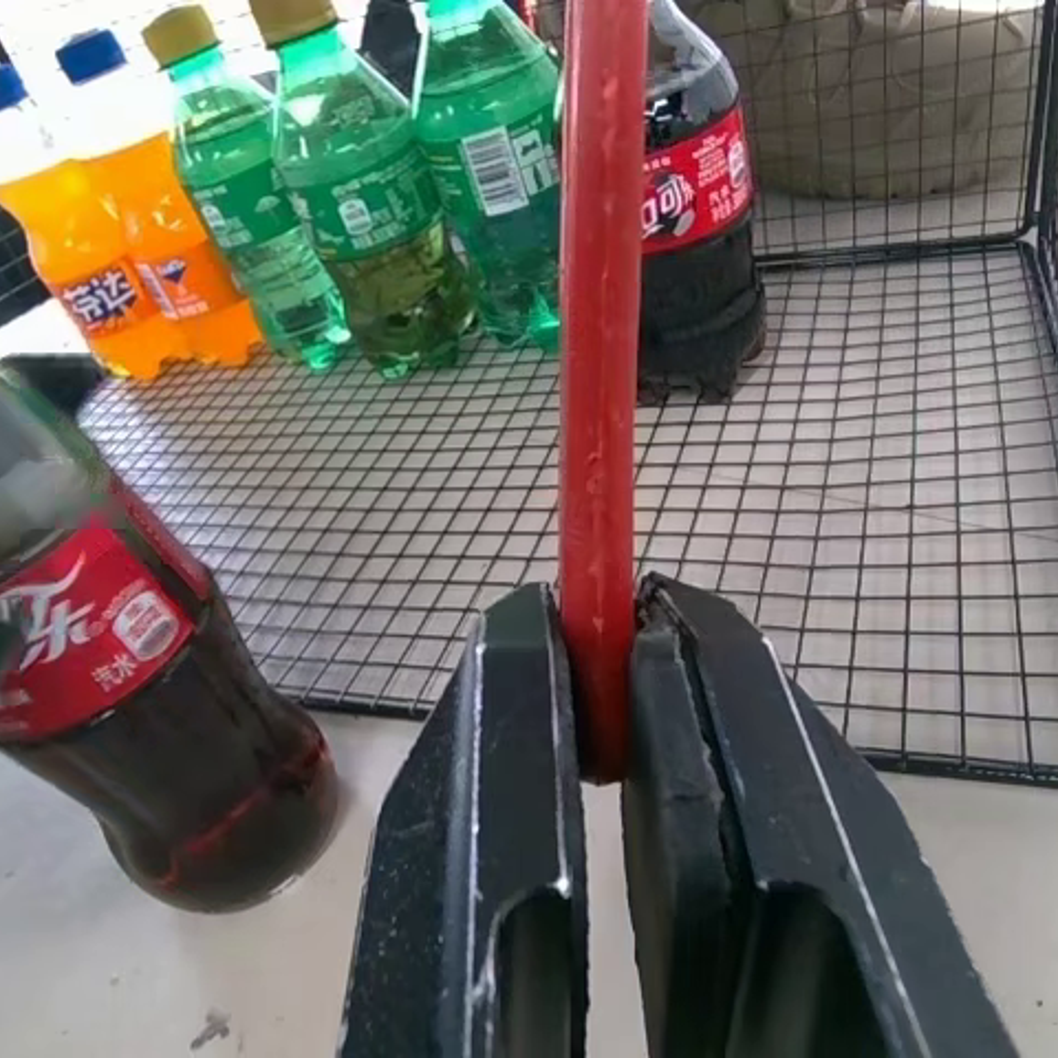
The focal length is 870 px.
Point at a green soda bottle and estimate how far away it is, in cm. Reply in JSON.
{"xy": [353, 170], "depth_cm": 33.2}
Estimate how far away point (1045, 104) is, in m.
0.31
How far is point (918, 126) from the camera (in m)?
0.37
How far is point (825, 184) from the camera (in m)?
0.40
